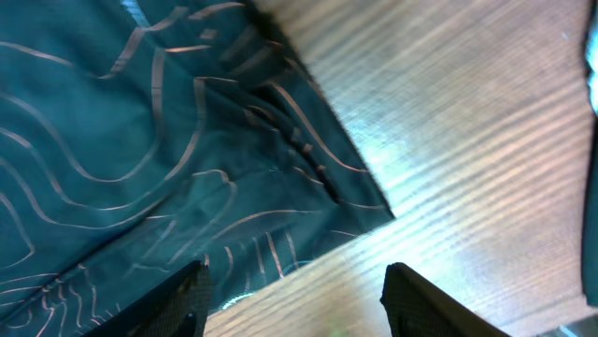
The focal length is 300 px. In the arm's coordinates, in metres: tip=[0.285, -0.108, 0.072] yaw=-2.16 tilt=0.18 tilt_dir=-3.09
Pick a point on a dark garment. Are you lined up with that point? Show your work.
Dark garment: pixel (179, 158)
Spot straight below the gripper: (282, 162)
Error right in the image ~ -0.050 m
Error up in the image ~ 0.004 m
Image right, in the arm's axes = (cos(yaw), sin(yaw)) = (cos(-2.16), sin(-2.16)) = (-0.556, -0.831)
Image up, in the arm's axes = (-sin(yaw), cos(yaw)) = (0.831, -0.556)
Move = error right * image right + error up * image up = -0.050 * (-0.556, -0.831) + 0.004 * (0.831, -0.556) = (0.031, 0.039) m
Target = tip + move = (0.285, -0.108) + (0.031, 0.039) = (0.316, -0.069) m
Distance to move = sqrt(0.031**2 + 0.039**2) = 0.050 m
Lined up (within 0.02 m)? 0.050 >= 0.02, so no
